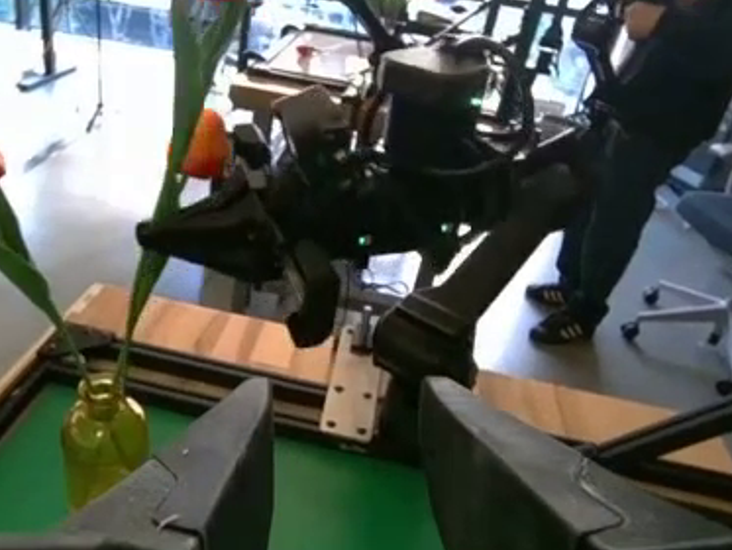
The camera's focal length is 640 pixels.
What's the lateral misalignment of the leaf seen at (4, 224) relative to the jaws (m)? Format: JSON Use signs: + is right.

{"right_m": -0.178}

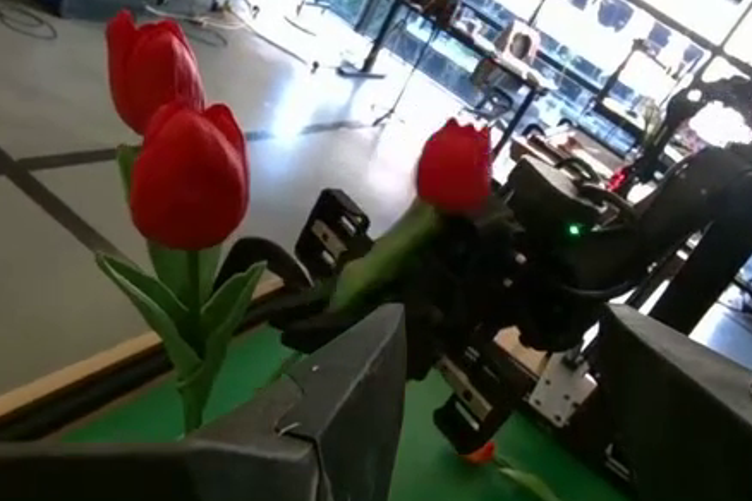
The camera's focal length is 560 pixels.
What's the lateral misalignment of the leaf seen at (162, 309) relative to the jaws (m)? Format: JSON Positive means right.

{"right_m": -0.120}

